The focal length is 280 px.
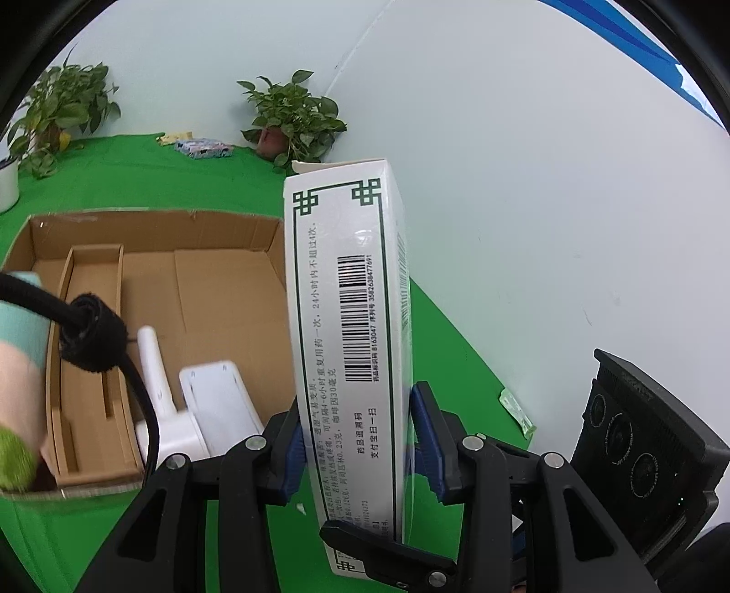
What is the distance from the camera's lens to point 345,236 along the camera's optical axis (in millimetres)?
82

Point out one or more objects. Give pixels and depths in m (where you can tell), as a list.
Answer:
- carton [219, 273]
- green tabletop [237, 178]
- cardboard divider [82, 410]
- white box [348, 329]: 0.085 m
- small packet [205, 148]: 0.636 m

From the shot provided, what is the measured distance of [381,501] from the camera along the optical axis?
3.56 inches

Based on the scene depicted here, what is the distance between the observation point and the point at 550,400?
567mm

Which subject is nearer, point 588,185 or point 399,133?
point 588,185

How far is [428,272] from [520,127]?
1.559 feet

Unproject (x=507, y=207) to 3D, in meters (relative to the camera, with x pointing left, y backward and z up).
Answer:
(-0.337, -0.573, 0.257)

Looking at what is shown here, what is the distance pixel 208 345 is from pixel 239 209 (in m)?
0.356

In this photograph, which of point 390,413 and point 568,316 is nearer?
point 390,413

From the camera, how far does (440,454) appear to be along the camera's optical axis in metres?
0.073

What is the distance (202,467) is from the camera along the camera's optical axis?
0.211ft

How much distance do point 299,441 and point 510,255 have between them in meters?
0.652

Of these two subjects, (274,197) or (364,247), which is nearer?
(364,247)

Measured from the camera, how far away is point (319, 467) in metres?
0.093

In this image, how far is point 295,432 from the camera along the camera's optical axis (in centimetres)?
8.6

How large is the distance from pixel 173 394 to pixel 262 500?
257 mm

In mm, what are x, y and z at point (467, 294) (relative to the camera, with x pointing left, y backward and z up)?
(-260, -686, 54)

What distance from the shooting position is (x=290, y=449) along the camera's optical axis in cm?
7.7
